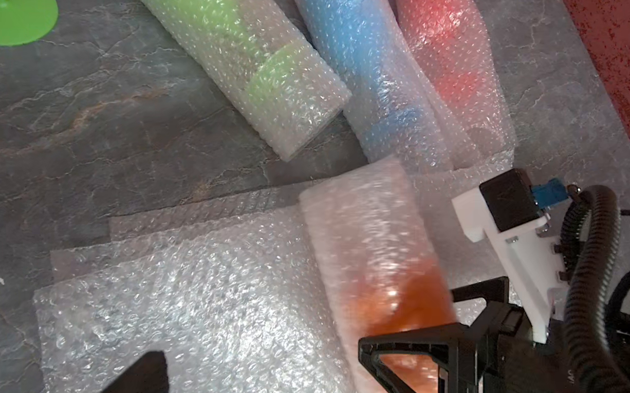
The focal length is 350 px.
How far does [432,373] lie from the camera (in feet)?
0.74

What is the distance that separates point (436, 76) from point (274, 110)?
0.20 meters

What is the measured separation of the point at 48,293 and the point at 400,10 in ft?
1.48

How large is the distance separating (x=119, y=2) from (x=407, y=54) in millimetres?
290

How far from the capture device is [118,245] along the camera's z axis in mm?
283

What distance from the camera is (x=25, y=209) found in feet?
0.91

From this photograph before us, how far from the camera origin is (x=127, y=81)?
32.6 cm

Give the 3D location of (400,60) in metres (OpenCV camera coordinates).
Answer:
(0.086, -0.128, 0.332)

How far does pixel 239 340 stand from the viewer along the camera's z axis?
29.5 centimetres

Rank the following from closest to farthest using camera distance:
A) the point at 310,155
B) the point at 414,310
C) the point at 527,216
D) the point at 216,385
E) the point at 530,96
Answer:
the point at 527,216 → the point at 414,310 → the point at 216,385 → the point at 310,155 → the point at 530,96

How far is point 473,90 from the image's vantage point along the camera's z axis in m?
0.34

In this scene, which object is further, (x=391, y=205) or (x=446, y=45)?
(x=446, y=45)

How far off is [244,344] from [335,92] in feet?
0.70

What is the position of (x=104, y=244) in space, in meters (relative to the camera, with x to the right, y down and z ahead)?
(-0.159, 0.034, 0.279)

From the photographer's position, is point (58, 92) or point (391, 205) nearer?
point (391, 205)

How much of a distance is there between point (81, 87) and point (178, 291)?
18.8 cm

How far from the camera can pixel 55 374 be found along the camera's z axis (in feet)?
0.84

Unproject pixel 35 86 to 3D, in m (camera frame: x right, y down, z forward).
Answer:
(-0.233, -0.087, 0.301)

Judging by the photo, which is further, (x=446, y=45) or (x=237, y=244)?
(x=446, y=45)

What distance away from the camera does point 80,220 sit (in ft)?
0.94

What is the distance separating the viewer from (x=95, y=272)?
0.27 metres

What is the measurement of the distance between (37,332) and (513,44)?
67.3 centimetres

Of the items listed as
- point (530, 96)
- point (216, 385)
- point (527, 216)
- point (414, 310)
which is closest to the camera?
point (527, 216)
